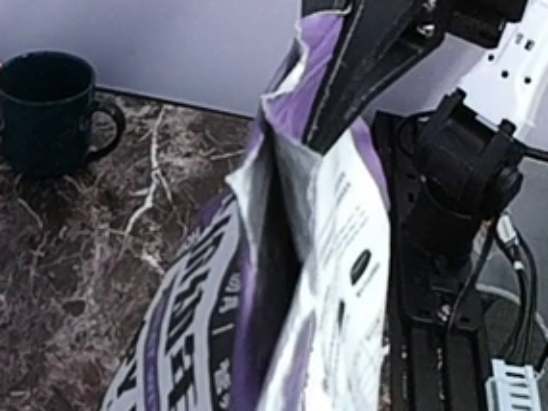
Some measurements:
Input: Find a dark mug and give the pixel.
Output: (49, 112)
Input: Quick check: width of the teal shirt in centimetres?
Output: No teal shirt in this image.
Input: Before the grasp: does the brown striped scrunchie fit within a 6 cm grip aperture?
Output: No brown striped scrunchie in view.
